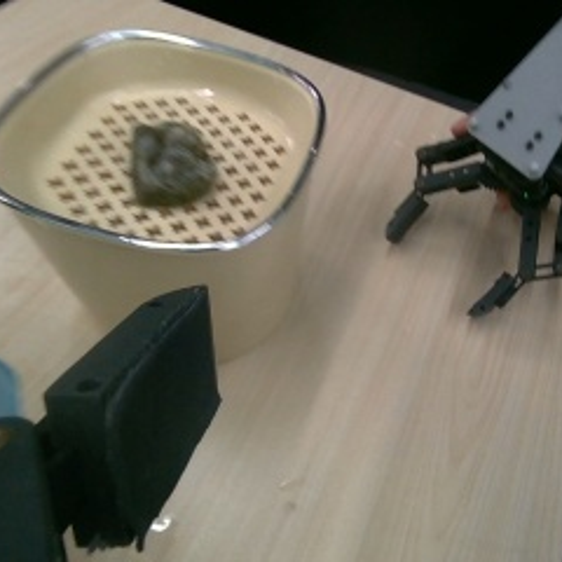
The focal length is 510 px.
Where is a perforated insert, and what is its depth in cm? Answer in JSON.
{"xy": [87, 195], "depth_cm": 24.7}
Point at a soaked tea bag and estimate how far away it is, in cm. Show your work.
Pixel: (174, 169)
Endpoints: (134, 163), (214, 163)
Apparent size = 214 − 134 = 80 px
Physical size ≈ 3.7 cm
Distance = focal length × physical size / apparent size = 510 × 3.7 / 80 = 23.6 cm
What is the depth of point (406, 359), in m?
0.338
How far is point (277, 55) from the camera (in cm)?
51.2
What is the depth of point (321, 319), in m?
0.344
